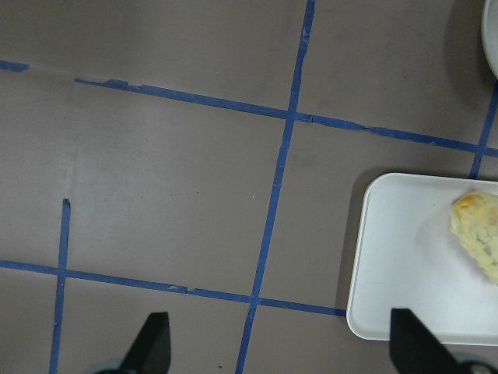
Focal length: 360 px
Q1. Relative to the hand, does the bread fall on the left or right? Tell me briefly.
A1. Right for the bread.

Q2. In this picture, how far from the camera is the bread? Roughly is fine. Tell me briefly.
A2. Looks like 42 centimeters.

